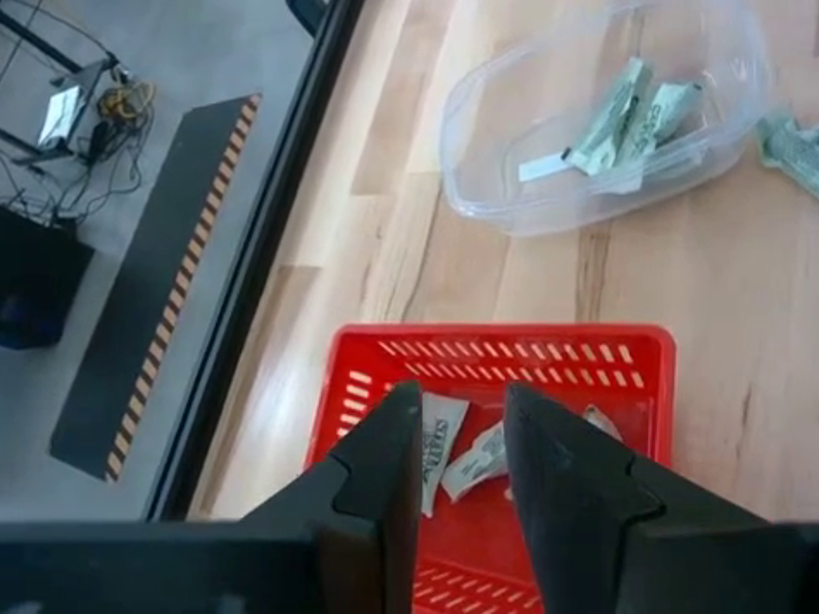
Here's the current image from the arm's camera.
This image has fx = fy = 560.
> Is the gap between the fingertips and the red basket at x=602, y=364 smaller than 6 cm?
Nope
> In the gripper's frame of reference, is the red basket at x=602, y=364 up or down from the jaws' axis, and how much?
4.2 cm down
